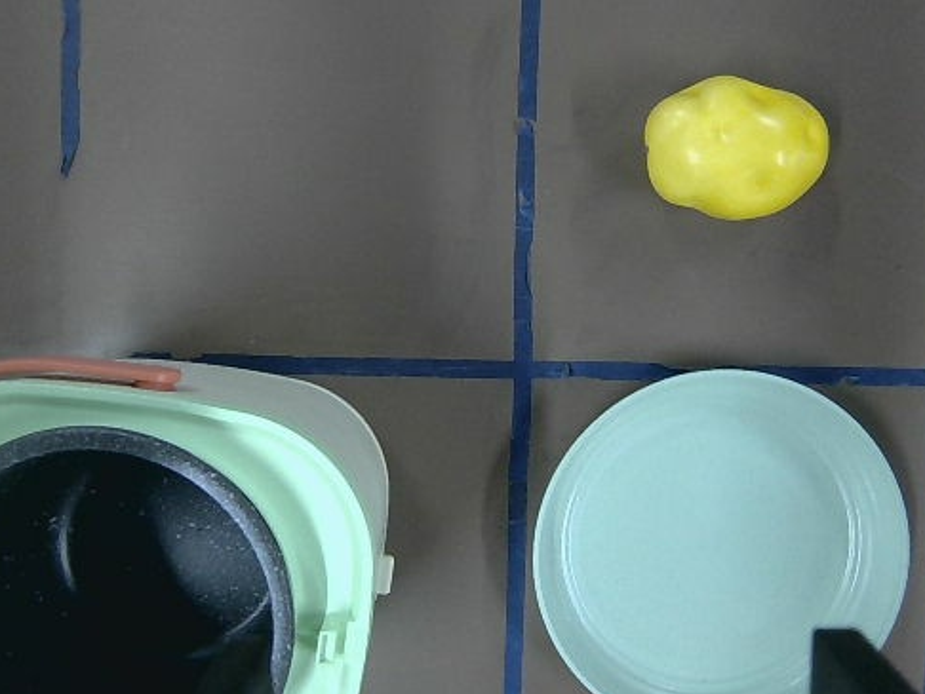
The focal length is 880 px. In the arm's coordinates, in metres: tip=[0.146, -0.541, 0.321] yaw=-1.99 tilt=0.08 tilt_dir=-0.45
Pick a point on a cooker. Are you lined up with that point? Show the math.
Cooker: at (324, 542)
Going straight down, the gripper lands at: (493, 432)
Offset right in the image: about -0.064 m
Offset up in the image: about -0.015 m
Image right, in the arm's axes = (cos(yaw), sin(yaw)) = (cos(-1.99), sin(-1.99)) = (-0.407, -0.913)
Image up, in the arm's axes = (-sin(yaw), cos(yaw)) = (0.913, -0.407)
Move = offset right * image right + offset up * image up = -0.064 * (-0.407, -0.913) + (-0.015) * (0.913, -0.407) = (0.012, 0.065) m
Target = tip + move = (0.146, -0.541) + (0.012, 0.065) = (0.158, -0.476) m
Length of the move = sqrt(0.012^2 + 0.065^2) = 0.066 m
Lined up (within 0.02 m)? 0.066 >= 0.02, so no
